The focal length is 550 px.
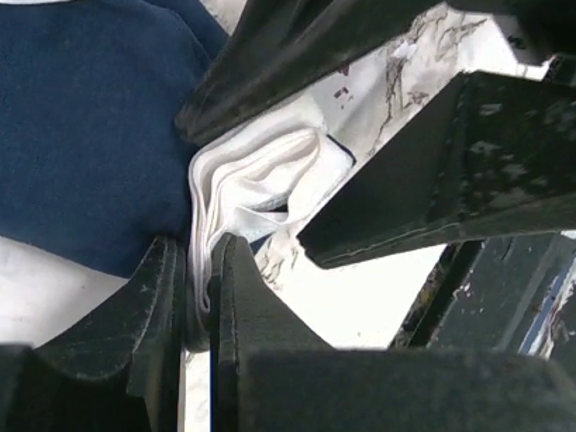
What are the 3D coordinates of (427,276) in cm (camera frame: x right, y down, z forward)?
(5.8, 2.5, 24.2)

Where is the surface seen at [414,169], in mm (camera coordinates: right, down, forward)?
(32, -12, 147)

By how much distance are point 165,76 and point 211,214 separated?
43mm

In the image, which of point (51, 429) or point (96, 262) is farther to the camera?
point (96, 262)

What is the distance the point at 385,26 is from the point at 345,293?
0.132m

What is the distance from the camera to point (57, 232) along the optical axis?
142mm

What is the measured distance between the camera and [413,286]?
0.777ft

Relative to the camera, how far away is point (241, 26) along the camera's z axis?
133 millimetres

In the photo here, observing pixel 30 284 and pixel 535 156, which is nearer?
pixel 535 156

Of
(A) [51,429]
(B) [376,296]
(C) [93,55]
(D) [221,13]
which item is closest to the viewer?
(A) [51,429]

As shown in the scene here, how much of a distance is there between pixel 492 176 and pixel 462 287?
13.7 centimetres

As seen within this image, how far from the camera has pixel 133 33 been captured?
0.473ft

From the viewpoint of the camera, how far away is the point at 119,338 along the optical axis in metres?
0.079

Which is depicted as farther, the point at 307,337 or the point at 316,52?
the point at 316,52

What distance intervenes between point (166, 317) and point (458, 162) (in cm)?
8.2

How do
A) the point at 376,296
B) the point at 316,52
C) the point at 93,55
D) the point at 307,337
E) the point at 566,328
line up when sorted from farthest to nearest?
the point at 566,328, the point at 376,296, the point at 93,55, the point at 316,52, the point at 307,337

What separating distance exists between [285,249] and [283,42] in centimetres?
9.1

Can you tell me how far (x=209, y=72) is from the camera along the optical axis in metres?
0.134

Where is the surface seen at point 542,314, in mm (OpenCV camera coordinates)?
(126, 49, 292)

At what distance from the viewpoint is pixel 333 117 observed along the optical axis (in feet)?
0.656

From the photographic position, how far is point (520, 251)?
277 mm

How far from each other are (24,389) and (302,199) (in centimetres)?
11.5

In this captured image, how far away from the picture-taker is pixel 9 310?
146mm
